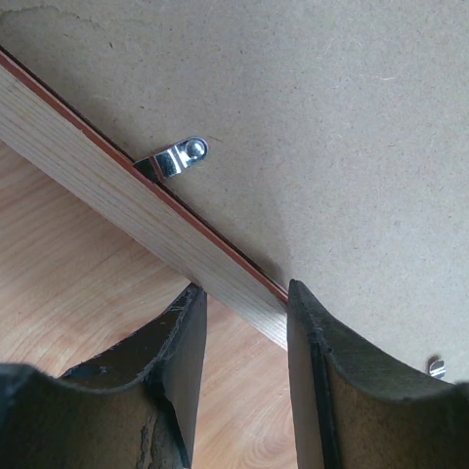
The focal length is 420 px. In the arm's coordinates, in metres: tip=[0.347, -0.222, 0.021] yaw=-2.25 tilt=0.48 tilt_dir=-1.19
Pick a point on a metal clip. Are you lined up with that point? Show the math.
Metal clip: at (160, 166)
Spot straight below the gripper: (245, 285)
Offset right in the picture: about -0.026 m
Offset up in the picture: about 0.045 m
Picture right, in the arm's axes = (cos(yaw), sin(yaw)) = (cos(-2.25), sin(-2.25)) = (-0.628, -0.778)
Picture up, in the arm's axes = (-sin(yaw), cos(yaw)) = (0.778, -0.628)
Move = offset right * picture right + offset up * picture up = -0.026 * (-0.628, -0.778) + 0.045 * (0.778, -0.628) = (0.051, -0.008) m
Goal = tip + move = (0.347, -0.222) + (0.051, -0.008) = (0.398, -0.230) m
Distance to move = sqrt(0.051^2 + (-0.008)^2) = 0.052 m
Lined up (within 0.02 m)? 0.052 >= 0.02, so no
